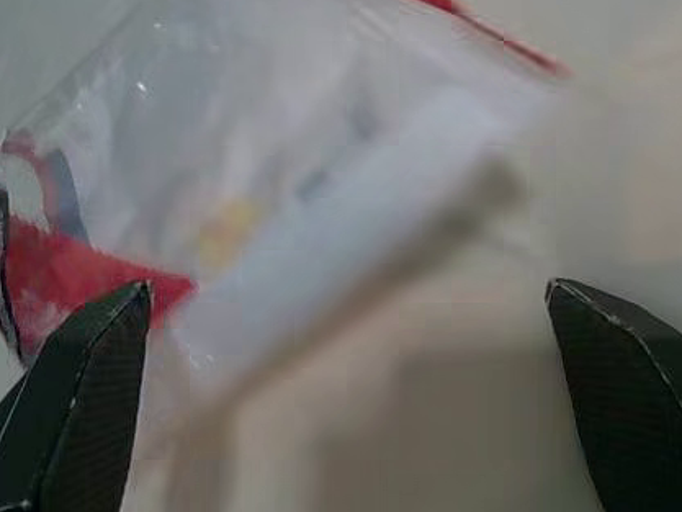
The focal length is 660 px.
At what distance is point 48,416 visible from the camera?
7.2 centimetres

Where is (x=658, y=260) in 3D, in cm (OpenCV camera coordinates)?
(4.8, 0.1, 10.4)

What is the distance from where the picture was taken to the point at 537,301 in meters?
0.11

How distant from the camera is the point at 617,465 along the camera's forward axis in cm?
8.8

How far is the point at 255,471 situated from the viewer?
0.400ft

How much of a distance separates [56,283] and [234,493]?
0.05m

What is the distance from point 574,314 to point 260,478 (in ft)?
0.20

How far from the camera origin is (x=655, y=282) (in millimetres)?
103

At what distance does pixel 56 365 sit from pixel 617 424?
0.07 metres

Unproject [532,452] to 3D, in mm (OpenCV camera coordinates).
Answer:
(28, 29, 102)

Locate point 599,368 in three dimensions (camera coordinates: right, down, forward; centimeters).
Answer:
(3.4, 1.5, 9.1)

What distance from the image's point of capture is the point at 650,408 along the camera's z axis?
0.08m

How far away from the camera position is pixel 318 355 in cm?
12.2

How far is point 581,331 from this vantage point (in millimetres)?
97

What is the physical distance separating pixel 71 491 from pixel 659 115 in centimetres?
10.2

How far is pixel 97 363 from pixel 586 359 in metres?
0.07

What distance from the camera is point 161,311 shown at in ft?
0.42

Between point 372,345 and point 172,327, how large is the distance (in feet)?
0.13
